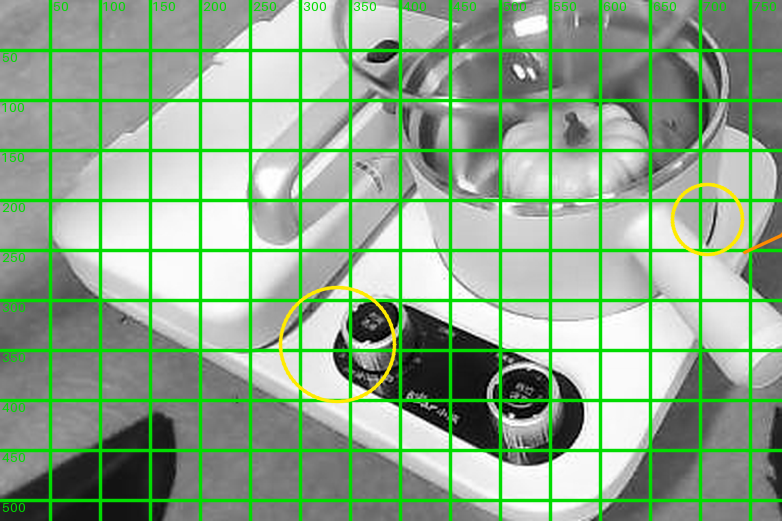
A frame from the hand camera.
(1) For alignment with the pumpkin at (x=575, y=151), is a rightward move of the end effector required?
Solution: yes
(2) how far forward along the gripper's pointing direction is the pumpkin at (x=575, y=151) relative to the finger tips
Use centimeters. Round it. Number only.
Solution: 31
